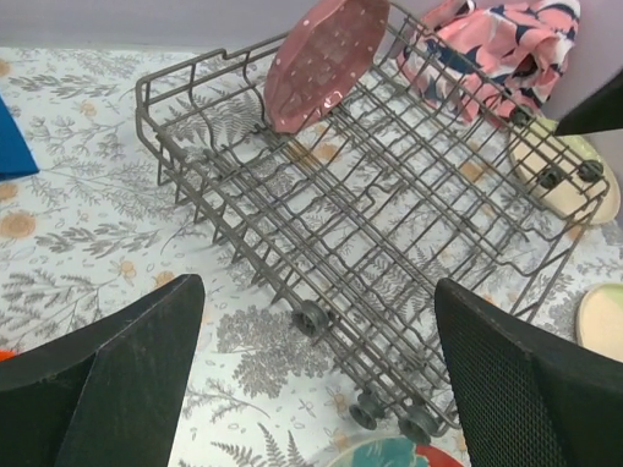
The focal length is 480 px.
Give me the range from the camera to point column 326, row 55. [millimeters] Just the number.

540

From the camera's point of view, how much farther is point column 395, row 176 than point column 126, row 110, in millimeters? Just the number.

89

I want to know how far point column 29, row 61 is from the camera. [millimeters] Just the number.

540

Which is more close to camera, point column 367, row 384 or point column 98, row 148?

point column 367, row 384

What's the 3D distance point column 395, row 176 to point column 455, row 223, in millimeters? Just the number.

100

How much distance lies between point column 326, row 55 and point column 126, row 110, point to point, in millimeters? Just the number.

236

